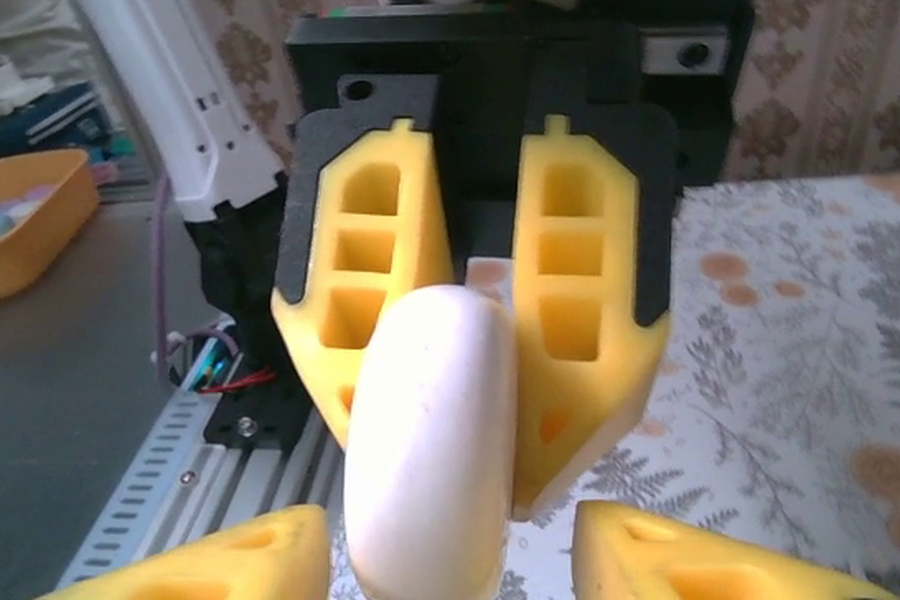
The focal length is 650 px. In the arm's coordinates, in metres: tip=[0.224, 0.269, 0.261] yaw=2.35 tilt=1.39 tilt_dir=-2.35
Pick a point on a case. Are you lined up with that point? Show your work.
Case: at (431, 455)
Spot straight below the gripper: (451, 534)
Gap right in the image ~ -0.001 m
Gap up in the image ~ -0.004 m
Image right, in the arm's axes = (cos(yaw), sin(yaw)) = (cos(2.35), sin(2.35)) = (-0.703, 0.711)
Image up, in the arm's axes = (-sin(yaw), cos(yaw)) = (-0.711, -0.703)
Move = gap right * image right + gap up * image up = -0.001 * (-0.703, 0.711) + (-0.004) * (-0.711, -0.703) = (0.004, 0.002) m
New position = tip + move = (0.224, 0.269) + (0.004, 0.002) = (0.228, 0.271) m
Distance to move = sqrt(0.004**2 + 0.002**2) = 0.004 m
Lined up (within 0.02 m)? 0.004 < 0.02, so yes
